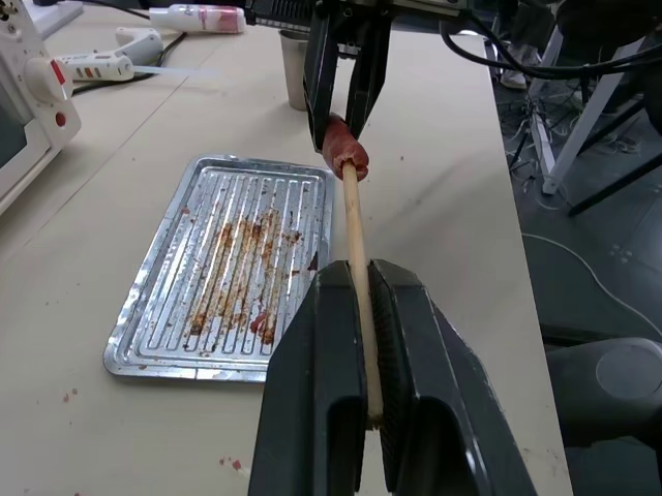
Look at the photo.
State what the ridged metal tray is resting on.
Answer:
The ridged metal tray is on the pale table.
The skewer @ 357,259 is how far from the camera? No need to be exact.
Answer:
about 98 mm
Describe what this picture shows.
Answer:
Black gripper jaws hold a wooden stick while another black gripper grasps a reddish piece of food at its far end, above a pale table with a stained metal tray.
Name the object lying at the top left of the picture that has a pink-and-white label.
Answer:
A white bottle
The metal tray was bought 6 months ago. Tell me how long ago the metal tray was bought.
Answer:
6 months ago
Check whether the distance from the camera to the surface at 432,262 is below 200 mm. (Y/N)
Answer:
N
